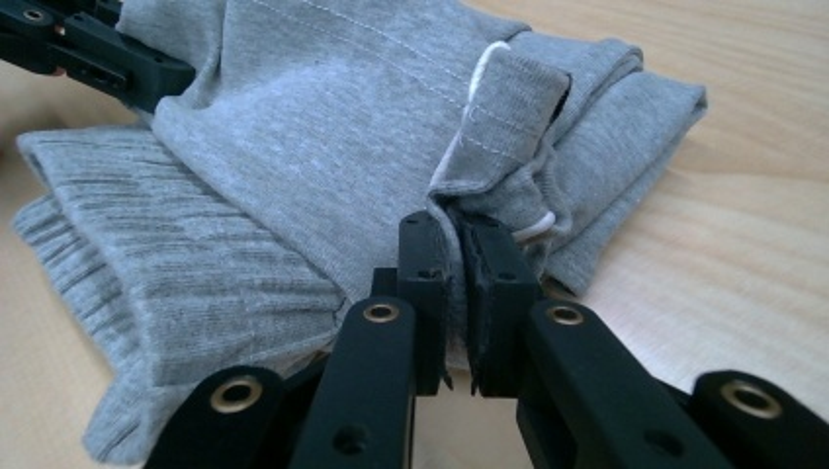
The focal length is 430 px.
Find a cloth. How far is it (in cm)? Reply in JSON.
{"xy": [560, 139], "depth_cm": 10.8}
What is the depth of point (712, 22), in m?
0.18
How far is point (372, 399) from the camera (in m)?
0.05
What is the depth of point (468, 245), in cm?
9.1
